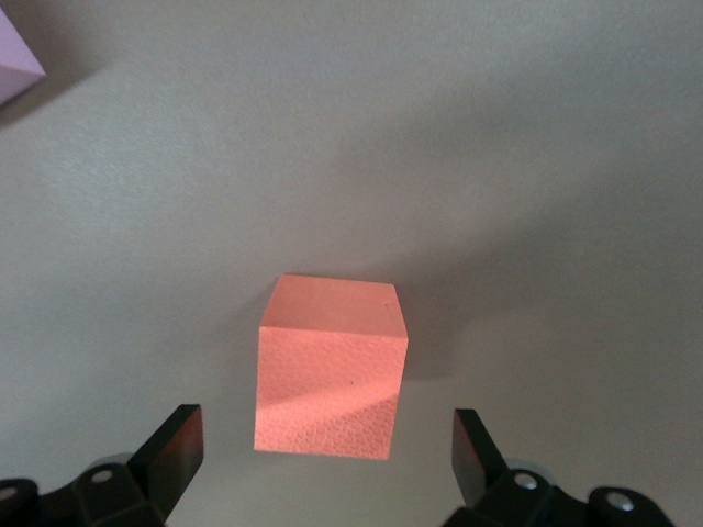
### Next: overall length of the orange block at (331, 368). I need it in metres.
0.083 meters

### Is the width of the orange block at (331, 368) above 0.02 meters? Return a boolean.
true

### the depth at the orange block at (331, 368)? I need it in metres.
0.172 meters

